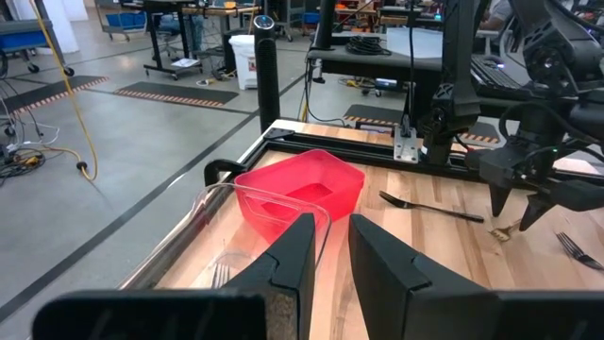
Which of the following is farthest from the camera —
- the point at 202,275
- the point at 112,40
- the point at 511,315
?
the point at 112,40

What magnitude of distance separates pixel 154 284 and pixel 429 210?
43.8 cm

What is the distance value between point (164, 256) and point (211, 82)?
3.820m

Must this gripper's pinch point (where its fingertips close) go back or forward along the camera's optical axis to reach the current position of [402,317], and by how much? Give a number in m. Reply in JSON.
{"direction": "back", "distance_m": 0.048}

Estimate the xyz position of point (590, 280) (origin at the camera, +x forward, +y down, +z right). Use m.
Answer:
(0.408, 0.144, 0.385)

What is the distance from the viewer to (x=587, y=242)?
0.471 metres

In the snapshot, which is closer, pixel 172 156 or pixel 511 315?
pixel 511 315

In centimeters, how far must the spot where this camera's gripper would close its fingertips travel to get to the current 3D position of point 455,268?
38.6

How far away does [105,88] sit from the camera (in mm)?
3598

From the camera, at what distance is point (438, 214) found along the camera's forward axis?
51.9 cm

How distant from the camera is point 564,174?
60.7cm

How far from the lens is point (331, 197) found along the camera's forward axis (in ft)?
1.484

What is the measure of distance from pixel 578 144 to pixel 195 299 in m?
0.537

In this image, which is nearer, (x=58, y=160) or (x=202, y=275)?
(x=202, y=275)

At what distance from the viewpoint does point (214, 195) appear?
524 mm

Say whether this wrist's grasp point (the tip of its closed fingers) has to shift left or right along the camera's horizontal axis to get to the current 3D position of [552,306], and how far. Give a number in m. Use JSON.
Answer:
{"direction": "right", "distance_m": 0.019}

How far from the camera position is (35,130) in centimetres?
259.8

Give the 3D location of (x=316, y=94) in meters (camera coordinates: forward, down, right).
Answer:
(3.616, -0.920, 0.141)

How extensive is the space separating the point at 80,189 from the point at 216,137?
1.040 m

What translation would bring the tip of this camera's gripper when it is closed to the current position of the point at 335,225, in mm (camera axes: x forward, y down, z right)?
(381, 65, 39)

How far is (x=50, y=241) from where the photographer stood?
156.4 centimetres

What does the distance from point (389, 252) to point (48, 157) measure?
9.645ft

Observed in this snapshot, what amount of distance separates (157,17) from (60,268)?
3.552m

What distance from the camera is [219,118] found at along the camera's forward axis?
2.945 metres

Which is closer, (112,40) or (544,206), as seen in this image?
(544,206)

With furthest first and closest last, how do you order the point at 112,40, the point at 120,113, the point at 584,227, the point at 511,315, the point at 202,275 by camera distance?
the point at 112,40 → the point at 120,113 → the point at 584,227 → the point at 202,275 → the point at 511,315

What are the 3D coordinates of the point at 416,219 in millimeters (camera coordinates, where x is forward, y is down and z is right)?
(508, 78, 186)
